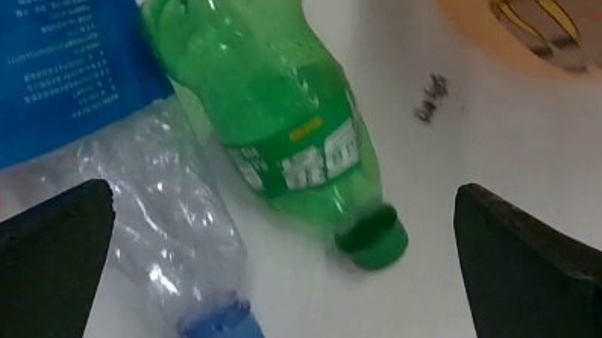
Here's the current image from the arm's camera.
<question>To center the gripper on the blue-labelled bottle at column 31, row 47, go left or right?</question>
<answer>left</answer>
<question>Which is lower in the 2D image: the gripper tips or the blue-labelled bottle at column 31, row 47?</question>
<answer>the gripper tips</answer>
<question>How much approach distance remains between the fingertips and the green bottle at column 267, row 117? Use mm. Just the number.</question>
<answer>64</answer>
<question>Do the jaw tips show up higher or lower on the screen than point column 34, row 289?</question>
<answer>higher</answer>
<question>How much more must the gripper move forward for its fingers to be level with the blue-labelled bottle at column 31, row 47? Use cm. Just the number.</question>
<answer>6.3</answer>
